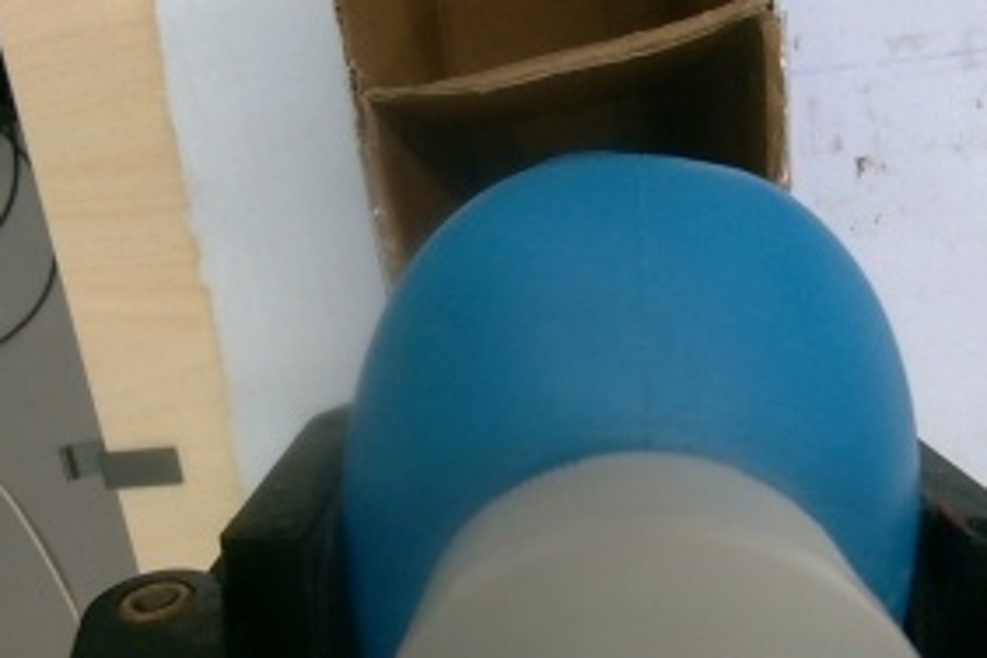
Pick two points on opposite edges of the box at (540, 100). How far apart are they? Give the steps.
Actual size ~ 10.0 cm
Endpoints: (357, 132), (782, 60)
Apparent size = sqrt((782 - 357)**2 + (132 - 60)**2) = 431 px
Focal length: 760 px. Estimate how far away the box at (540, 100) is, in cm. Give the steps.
Depth = focal length * actual size / apparent size = 760 * 10.0 / 431 = 17.6 cm
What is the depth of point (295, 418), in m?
0.38
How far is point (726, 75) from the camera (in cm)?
21.3
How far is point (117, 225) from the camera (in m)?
0.38
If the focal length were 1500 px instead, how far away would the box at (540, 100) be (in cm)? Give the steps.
Depth = focal length * actual size / apparent size = 1500 * 10.0 / 431 = 34.8 cm
